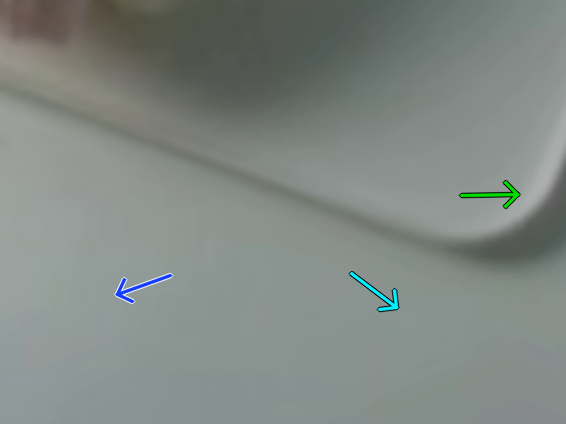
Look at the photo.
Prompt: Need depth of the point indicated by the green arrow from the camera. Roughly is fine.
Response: 38 cm

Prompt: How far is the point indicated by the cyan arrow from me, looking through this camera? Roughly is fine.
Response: 37 cm

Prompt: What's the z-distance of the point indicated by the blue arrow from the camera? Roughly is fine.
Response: 38 cm

